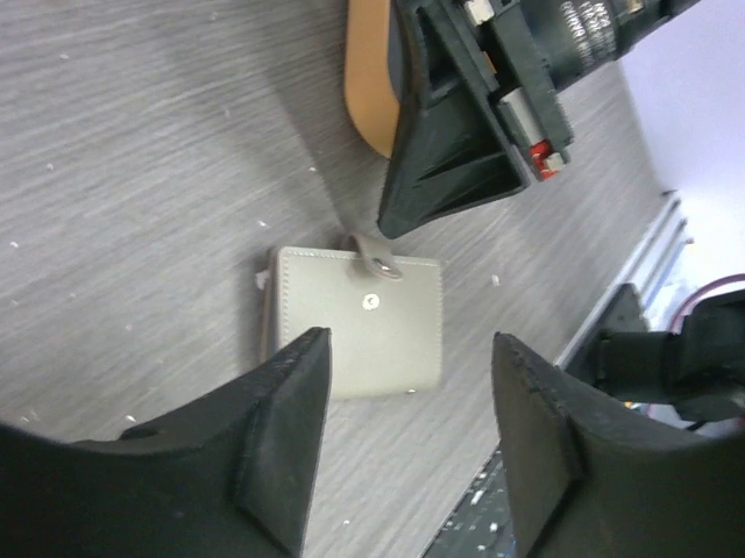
Moving forward 5 inches along where it's aimed, does the hand stay short of the card holder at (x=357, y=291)? True or false? Answer: False
Left/right offset of the card holder with respect to the end effector, in inches? Answer: 1.1 inches to the left or so.
